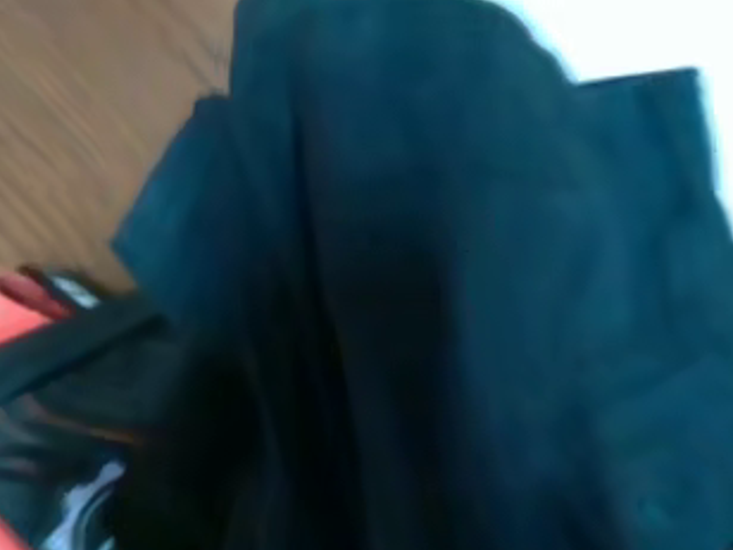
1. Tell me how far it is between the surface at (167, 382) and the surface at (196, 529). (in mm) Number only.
47
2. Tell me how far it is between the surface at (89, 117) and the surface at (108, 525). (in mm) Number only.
208
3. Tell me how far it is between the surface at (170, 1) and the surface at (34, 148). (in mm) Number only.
127
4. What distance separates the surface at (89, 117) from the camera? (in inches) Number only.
14.1
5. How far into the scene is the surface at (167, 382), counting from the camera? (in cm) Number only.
24.0
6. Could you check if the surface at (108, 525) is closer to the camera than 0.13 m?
No
